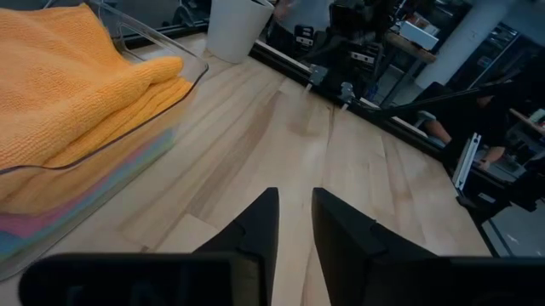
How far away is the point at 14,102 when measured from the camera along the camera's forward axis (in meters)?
0.179

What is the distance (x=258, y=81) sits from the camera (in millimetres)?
575

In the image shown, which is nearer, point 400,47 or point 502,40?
point 400,47

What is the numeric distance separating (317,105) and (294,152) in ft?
0.743

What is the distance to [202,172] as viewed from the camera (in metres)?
0.310

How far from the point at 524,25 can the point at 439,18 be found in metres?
0.863

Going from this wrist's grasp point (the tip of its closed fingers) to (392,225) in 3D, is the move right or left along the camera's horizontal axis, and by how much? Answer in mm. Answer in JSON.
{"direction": "right", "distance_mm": 161}

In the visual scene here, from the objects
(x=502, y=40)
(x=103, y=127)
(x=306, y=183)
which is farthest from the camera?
(x=502, y=40)

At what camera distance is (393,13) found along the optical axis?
1.702ft

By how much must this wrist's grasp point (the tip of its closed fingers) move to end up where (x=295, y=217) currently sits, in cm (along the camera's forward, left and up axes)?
(21.4, -1.4, -5.3)

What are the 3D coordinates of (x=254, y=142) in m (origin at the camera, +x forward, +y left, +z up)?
(0.398, 0.030, 0.019)

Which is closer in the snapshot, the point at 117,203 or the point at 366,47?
the point at 117,203

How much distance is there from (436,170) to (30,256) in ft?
2.368

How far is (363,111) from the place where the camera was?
0.702 metres

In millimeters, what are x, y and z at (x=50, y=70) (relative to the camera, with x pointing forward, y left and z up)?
(213, 176, 67)

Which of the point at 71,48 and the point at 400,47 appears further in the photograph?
the point at 400,47

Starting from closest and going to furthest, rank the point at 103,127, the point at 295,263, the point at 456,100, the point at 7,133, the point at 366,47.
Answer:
1. the point at 7,133
2. the point at 103,127
3. the point at 295,263
4. the point at 366,47
5. the point at 456,100

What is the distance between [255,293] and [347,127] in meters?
0.579

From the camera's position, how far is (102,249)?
0.681ft

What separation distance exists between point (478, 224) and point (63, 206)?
655 millimetres

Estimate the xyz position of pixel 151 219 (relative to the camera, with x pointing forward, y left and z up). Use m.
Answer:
(0.243, 0.110, -0.057)

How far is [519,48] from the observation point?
317.7 cm

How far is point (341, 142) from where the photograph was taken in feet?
1.724

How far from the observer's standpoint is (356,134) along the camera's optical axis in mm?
591

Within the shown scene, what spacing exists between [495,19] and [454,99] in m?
3.643

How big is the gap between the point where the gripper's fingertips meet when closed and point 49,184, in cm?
15.4

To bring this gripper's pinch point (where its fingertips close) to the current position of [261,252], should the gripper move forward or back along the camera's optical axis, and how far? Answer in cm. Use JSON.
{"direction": "back", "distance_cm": 5.0}
